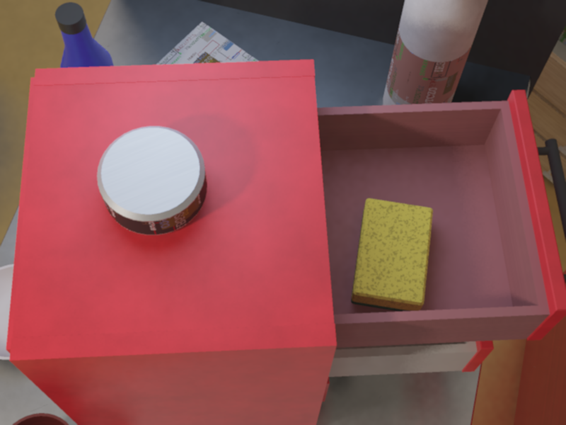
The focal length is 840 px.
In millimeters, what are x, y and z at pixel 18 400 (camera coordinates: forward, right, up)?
(943, -299, -212)

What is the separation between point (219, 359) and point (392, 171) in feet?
0.896

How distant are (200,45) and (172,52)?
3.8 centimetres

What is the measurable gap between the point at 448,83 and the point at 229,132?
395mm

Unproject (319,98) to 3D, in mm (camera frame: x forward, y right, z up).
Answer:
(1121, 49, 153)

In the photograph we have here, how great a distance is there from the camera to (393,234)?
756mm

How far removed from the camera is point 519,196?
73.0 centimetres

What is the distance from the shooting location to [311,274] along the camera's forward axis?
659 millimetres

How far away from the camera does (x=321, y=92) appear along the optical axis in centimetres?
112.5

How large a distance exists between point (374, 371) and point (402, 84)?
1.238 ft

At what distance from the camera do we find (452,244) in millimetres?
782

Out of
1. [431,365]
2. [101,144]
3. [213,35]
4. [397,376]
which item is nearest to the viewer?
[101,144]

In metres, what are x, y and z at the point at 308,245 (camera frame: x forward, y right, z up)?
(0.670, 0.020, -0.026)

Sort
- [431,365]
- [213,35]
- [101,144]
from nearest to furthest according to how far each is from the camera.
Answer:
[101,144], [431,365], [213,35]

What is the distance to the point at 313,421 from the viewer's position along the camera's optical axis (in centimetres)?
89.6

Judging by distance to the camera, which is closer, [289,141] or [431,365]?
[289,141]

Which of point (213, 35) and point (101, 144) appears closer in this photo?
point (101, 144)

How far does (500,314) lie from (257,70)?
0.295m

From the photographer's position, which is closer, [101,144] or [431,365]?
[101,144]

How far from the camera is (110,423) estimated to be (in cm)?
84.9

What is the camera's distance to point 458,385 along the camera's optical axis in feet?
3.143

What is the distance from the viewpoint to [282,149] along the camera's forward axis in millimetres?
706

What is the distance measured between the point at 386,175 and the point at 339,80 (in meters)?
0.352
